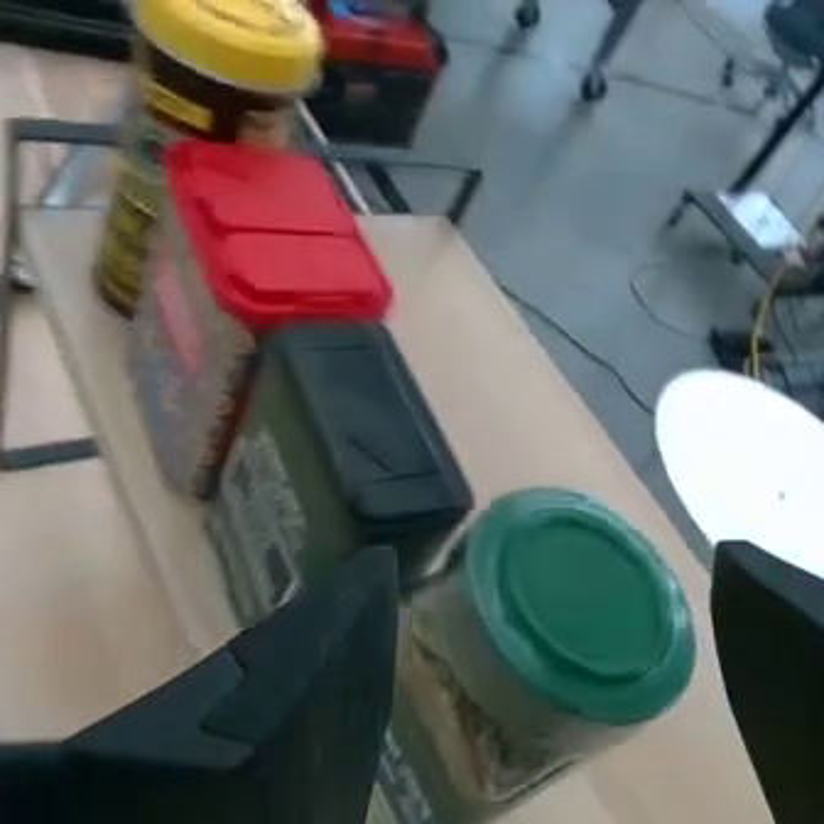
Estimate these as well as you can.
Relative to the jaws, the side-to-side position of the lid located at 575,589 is 4 mm right.
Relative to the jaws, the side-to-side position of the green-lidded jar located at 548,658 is 1 mm left.
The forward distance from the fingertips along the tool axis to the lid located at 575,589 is 22 mm.
